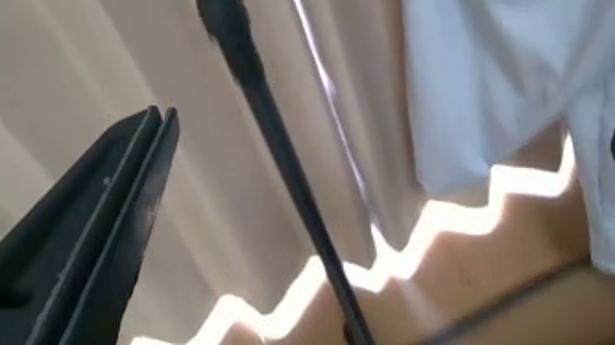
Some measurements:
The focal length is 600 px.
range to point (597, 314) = 975 mm
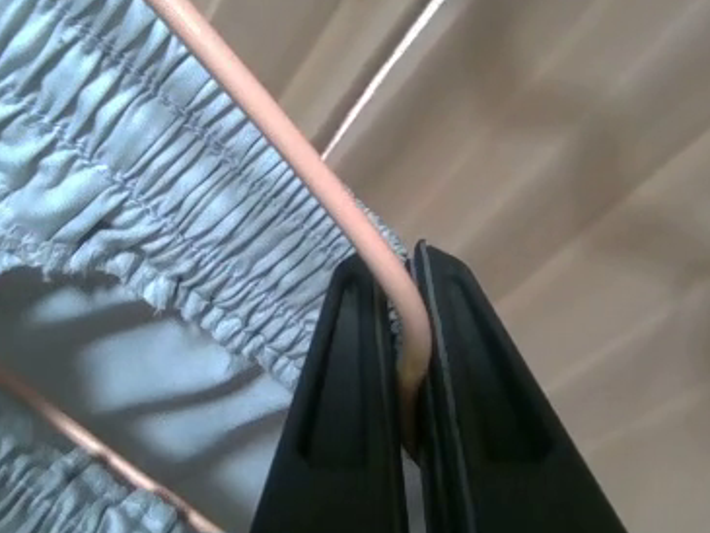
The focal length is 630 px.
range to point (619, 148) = 548 mm
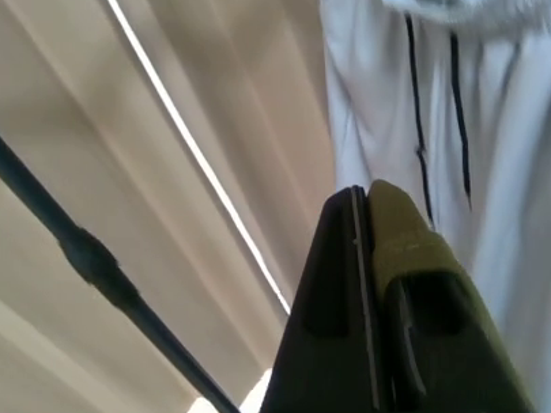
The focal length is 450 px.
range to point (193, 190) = 657 mm
